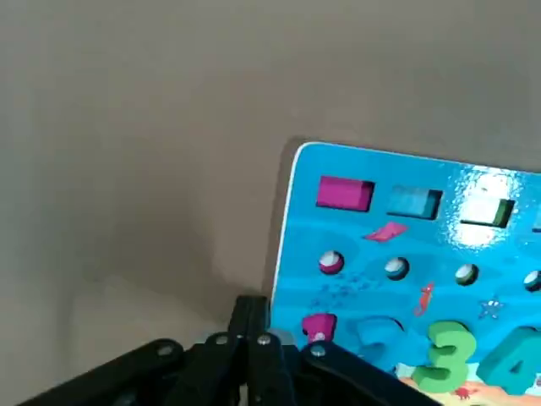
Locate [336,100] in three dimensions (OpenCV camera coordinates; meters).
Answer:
(0.028, -0.046, 0.139)

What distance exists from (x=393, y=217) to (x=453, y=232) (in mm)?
31

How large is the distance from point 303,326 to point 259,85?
0.112 metres

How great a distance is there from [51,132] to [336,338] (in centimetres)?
15.6

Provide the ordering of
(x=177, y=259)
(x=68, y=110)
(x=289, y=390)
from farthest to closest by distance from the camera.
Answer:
(x=177, y=259) → (x=68, y=110) → (x=289, y=390)

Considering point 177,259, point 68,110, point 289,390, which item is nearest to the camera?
point 289,390

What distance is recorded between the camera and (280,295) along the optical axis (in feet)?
0.496

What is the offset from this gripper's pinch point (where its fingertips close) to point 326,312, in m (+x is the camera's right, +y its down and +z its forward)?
(0.034, -0.001, 0.000)

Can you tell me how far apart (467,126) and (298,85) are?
0.263 ft

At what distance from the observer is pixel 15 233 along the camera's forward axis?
0.140 m

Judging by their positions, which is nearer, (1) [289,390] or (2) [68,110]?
(1) [289,390]

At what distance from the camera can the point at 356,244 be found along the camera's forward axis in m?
0.149

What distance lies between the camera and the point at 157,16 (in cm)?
12.4

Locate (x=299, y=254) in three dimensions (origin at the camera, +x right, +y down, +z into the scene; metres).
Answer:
(0.012, 0.021, 0.147)

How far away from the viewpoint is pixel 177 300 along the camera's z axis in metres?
0.156

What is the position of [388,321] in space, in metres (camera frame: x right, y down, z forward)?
(0.057, 0.056, 0.160)

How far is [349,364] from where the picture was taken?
3.76 inches

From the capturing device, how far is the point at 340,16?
0.131 m

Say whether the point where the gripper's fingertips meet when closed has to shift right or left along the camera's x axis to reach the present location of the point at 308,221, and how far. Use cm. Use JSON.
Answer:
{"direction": "right", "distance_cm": 2.4}

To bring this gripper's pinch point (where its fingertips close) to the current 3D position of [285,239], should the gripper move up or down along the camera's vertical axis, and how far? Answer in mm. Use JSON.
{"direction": "up", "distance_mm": 36}

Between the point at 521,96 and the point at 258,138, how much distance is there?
0.121 metres

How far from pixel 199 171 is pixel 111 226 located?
1.81 inches

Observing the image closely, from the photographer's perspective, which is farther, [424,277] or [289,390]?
[424,277]

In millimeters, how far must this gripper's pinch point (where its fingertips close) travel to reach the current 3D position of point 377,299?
59

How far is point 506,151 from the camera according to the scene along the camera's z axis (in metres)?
0.154

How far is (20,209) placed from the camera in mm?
137
